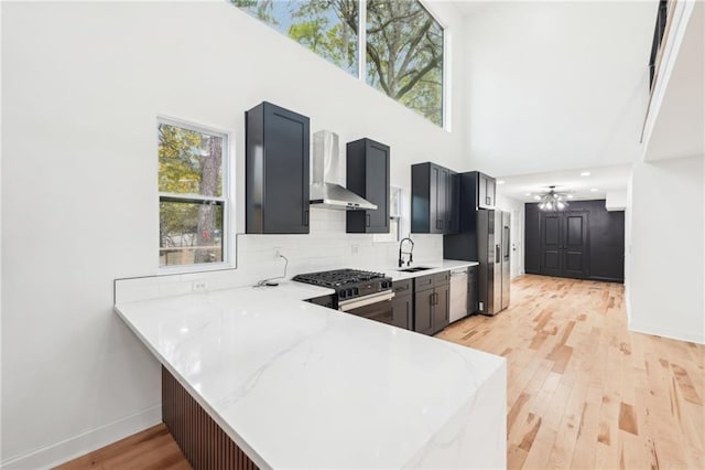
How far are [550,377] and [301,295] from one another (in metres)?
2.54

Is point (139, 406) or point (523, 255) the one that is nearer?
point (139, 406)

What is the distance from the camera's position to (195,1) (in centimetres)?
249

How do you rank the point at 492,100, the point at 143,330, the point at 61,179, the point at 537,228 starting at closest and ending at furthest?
the point at 143,330 → the point at 61,179 → the point at 492,100 → the point at 537,228

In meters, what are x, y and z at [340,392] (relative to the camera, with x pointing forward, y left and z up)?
(0.93, 0.04, -0.48)

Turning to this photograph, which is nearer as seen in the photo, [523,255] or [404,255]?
[404,255]

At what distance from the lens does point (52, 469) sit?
1.87 meters

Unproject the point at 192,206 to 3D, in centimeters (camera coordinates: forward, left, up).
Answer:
(260, 136, 24)

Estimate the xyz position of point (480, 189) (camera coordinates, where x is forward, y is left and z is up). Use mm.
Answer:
(5273, -2211, 788)

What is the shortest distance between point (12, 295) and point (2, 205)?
510 millimetres

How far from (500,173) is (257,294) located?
5213mm

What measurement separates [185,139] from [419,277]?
285 cm

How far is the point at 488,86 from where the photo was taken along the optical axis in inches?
238

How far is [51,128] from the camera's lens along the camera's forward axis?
6.11 ft

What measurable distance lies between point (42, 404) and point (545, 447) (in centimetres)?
317

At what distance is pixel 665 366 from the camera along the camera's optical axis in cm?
322

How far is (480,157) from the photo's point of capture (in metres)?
6.08

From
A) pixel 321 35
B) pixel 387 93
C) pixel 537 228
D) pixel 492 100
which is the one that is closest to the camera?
pixel 321 35

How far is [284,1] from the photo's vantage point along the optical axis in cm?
333

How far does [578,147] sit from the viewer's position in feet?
16.4

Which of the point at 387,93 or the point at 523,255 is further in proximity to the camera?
the point at 523,255

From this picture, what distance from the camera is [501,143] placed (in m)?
5.83

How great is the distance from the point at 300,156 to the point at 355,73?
6.65 ft
